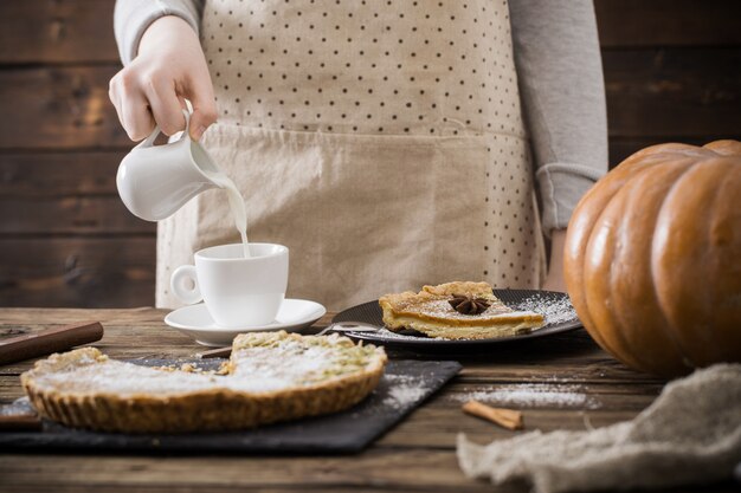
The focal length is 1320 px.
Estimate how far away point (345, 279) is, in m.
1.469
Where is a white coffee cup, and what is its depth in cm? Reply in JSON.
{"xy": [236, 283], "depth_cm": 118.1}
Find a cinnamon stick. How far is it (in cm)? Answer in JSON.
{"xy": [495, 415], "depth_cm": 90.7}
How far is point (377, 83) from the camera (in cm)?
144.1
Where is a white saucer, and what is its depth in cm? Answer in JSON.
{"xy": [224, 336], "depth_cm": 114.5}
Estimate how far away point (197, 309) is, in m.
1.265
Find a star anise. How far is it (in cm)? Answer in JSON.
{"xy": [469, 304], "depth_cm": 114.4}
